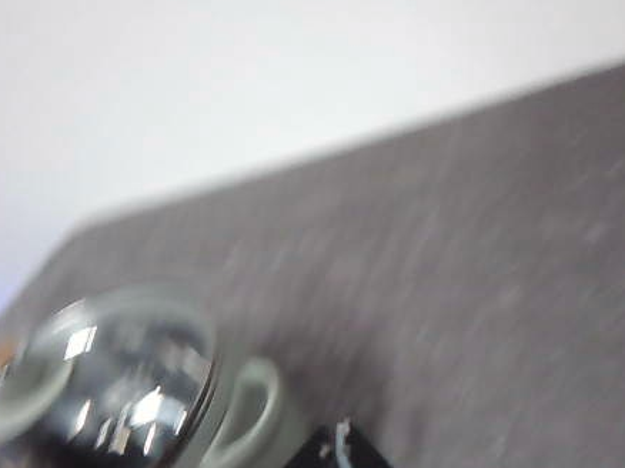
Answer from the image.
in-plane offset from the tool axis to the lid:
left: 0.216 metres / down: 0.200 metres
axial distance tip to the lid:
0.305 metres
